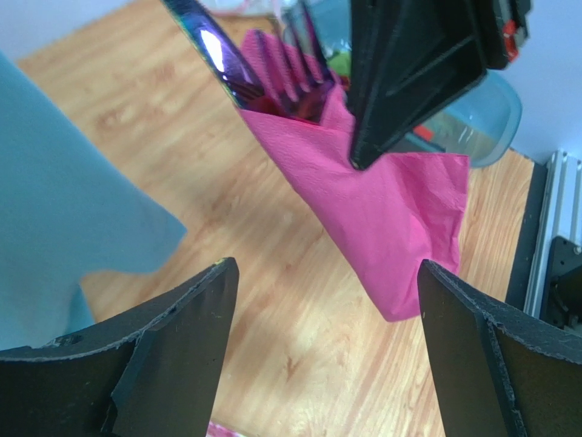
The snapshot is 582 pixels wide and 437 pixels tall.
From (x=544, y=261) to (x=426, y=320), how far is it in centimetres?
50.2

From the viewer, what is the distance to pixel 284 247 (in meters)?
0.467

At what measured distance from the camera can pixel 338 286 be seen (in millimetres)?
454

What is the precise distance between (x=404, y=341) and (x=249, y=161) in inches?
11.63

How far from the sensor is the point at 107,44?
0.594 metres

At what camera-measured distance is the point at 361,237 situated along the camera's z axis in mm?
225

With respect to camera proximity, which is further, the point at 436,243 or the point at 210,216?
the point at 210,216

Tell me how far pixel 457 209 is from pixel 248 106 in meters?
0.139

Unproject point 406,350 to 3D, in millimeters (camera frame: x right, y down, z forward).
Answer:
(129, 147, 426)

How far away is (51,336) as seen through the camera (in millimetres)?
286

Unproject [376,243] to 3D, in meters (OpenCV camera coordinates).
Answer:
(0.051, 0.015, 0.230)

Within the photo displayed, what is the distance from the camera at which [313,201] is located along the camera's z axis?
211mm

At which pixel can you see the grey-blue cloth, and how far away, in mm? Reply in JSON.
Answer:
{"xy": [26, 182], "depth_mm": 188}

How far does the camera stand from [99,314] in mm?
393

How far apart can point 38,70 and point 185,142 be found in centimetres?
21.5

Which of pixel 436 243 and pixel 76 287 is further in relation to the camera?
pixel 76 287

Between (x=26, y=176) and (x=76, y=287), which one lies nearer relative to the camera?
(x=26, y=176)

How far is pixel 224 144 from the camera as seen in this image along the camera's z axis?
1.754 feet
